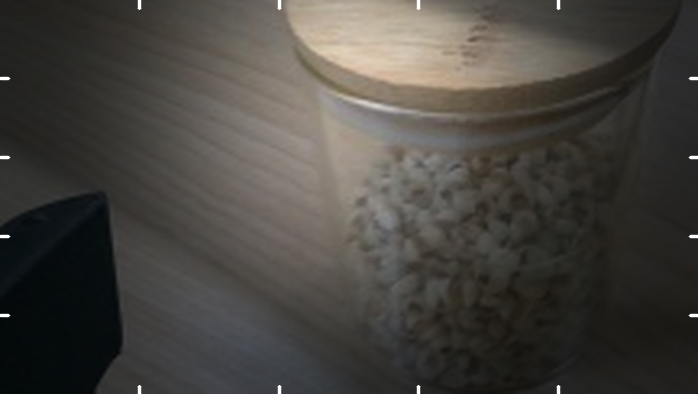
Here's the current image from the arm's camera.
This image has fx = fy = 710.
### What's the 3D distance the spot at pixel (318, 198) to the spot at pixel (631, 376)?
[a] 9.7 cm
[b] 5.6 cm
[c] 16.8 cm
a

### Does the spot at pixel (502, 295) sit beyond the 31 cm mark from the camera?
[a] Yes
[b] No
b

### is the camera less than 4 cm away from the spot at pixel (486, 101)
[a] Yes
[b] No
b

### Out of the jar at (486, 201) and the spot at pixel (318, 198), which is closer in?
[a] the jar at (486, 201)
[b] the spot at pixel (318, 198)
a

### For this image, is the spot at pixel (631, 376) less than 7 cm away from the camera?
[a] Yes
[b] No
b

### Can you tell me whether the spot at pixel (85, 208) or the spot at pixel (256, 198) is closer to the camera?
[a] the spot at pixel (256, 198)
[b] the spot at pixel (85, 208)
b

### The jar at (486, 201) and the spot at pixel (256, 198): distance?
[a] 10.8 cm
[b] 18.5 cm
a

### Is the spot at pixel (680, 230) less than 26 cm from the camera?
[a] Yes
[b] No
a

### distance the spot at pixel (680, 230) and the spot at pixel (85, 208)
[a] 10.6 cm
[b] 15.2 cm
b

